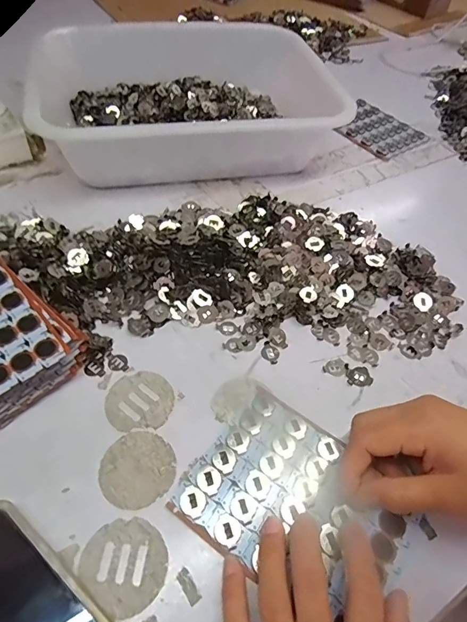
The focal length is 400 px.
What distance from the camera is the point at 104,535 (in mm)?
266

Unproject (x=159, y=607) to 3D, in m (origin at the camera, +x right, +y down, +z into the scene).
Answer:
(-0.045, 0.182, 0.244)

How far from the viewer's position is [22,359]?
0.297 metres

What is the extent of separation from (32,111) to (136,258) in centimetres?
18.9

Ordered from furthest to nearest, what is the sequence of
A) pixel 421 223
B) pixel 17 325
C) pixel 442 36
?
pixel 442 36 > pixel 421 223 > pixel 17 325

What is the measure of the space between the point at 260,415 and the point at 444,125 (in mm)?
615

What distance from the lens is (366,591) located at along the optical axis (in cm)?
23.0

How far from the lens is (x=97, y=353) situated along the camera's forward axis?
1.149ft

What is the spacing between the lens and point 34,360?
0.975ft

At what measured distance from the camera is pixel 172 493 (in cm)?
28.3

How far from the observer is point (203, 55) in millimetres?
657

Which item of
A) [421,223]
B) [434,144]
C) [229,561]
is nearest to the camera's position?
[229,561]

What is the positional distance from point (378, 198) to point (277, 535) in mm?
427

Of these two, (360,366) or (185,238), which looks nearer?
(360,366)

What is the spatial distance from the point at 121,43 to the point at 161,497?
650 millimetres

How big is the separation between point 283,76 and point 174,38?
0.602ft

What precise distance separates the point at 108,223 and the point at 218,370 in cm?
22.5

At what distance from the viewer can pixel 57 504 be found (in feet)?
0.906

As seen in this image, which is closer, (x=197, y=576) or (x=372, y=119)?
(x=197, y=576)

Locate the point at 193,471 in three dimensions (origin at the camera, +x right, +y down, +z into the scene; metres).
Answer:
(-0.029, 0.117, 0.292)

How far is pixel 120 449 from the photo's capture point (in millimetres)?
302

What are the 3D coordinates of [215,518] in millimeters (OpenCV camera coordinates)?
(-13, 143, 275)

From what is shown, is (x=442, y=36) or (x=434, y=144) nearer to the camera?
(x=434, y=144)
